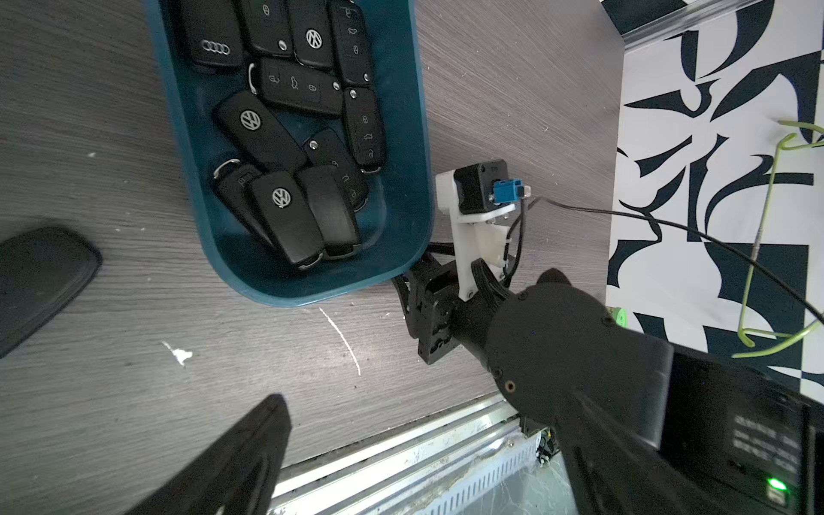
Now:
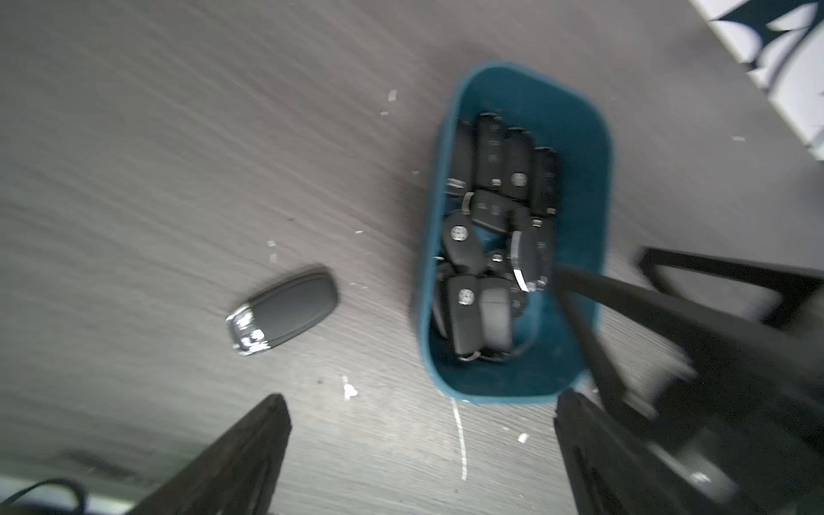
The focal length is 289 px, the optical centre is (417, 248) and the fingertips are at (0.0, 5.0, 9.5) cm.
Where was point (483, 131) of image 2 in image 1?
out of view
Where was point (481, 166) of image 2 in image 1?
[253, 23]
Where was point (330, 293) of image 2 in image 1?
[80, 252]
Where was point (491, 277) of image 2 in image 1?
[311, 167]
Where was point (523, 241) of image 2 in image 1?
[342, 118]
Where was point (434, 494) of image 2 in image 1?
[333, 400]
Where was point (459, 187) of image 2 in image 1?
[222, 53]
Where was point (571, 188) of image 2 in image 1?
[384, 48]
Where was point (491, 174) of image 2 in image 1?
[271, 34]
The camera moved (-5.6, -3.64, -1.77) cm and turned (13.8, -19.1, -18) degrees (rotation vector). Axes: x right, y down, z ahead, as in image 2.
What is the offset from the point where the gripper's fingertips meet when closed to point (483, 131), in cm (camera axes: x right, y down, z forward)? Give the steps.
In image 1: out of view, so can't triangulate
Depth by eye ≈ 26.6 cm
Right of the camera ≈ 6.1 cm
Down from the camera ≈ -10.1 cm
From the fingertips = (right, down, depth) - fingertips = (6.1, -10.1, 26.6) - (0.0, 5.0, 9.5) = (6.1, -15.1, 17.1) cm
Between the fingers? no
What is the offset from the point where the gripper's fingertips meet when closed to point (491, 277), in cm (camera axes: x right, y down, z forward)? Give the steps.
In image 1: (311, 167)
Lens distortion: small
Corrected for the turn = (311, 167) rotated by (-13.8, 19.1, 18) degrees = (430, 229)
Disparity in x = 430 - 491 = -61 px
Pixels from centre = 430 - 417 = 13 px
Depth = (focal length × move right - pixels from centre × move ahead) / disparity = (289 × (-5.6) - 13 × (-1.77)) / (-61) = (-1618.4 - (-23.01)) / (-61) = -1595.39 / (-61) = 26.2 cm
Right of the camera ≈ 6.7 cm
Down from the camera ≈ 2.4 cm
From the fingertips = (right, down, depth) - fingertips = (6.7, 2.4, 26.2) - (0.0, 5.0, 9.5) = (6.7, -2.6, 16.7) cm
Between the fingers? no
